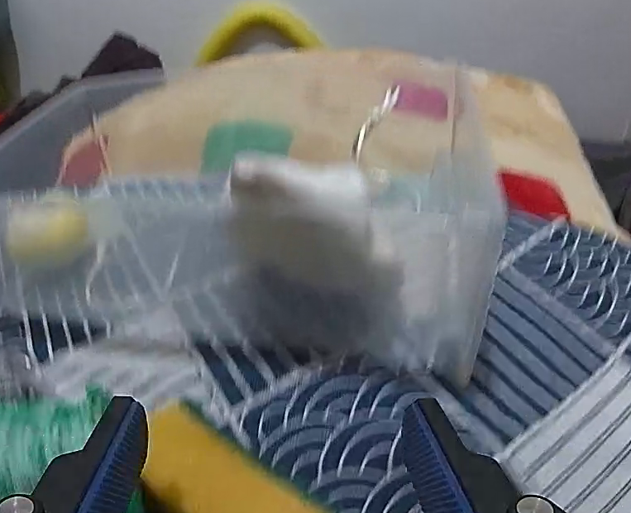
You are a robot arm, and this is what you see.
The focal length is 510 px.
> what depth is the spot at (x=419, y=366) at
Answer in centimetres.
It's 19.0 centimetres away.
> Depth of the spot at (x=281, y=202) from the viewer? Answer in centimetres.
15.5 centimetres, roughly.
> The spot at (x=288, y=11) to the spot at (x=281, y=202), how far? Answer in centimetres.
Best guess: 143.8 centimetres.
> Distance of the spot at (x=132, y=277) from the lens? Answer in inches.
Roughly 7.5 inches from the viewpoint.
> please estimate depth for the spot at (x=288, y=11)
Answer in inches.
Roughly 55.2 inches from the viewpoint.
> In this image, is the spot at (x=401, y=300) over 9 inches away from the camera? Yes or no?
no
